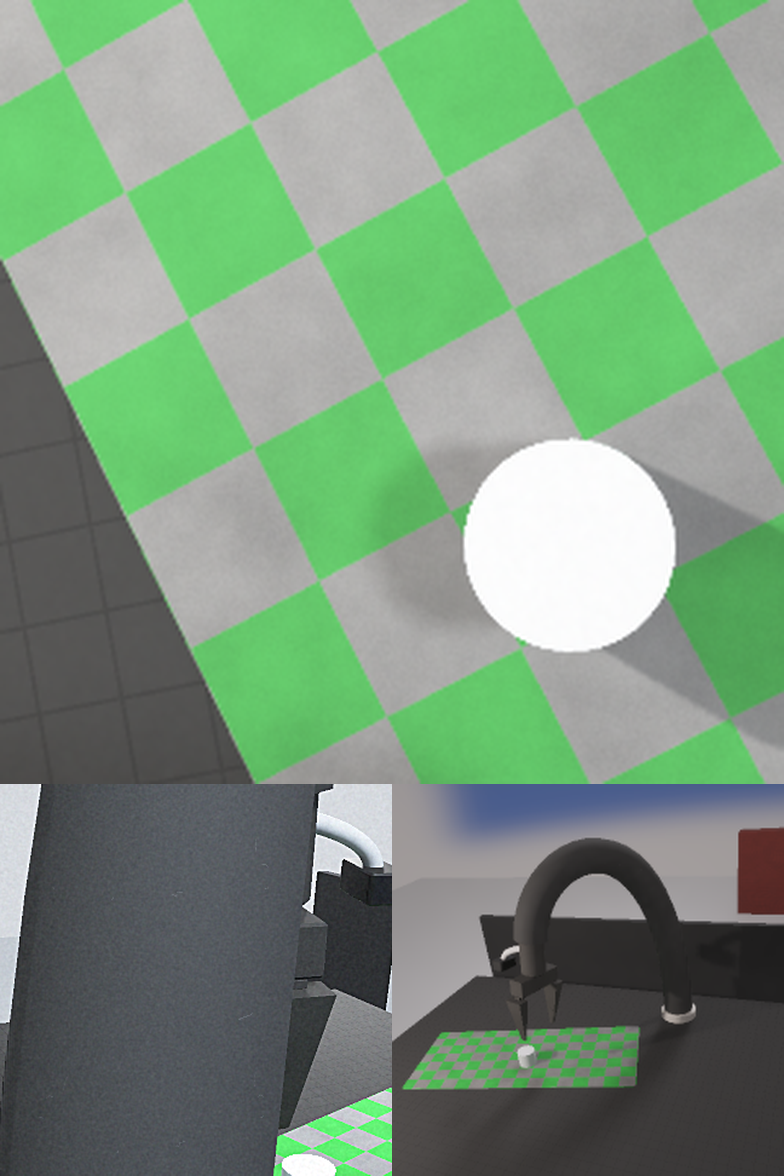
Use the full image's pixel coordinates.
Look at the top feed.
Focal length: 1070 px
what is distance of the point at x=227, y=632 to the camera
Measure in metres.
0.261
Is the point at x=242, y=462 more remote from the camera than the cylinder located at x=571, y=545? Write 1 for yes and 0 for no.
1
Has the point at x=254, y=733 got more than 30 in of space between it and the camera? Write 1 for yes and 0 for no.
0
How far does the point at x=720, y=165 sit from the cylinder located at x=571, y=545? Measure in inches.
3.9
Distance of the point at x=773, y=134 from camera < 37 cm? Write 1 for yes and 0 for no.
1
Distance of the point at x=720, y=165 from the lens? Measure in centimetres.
24.2
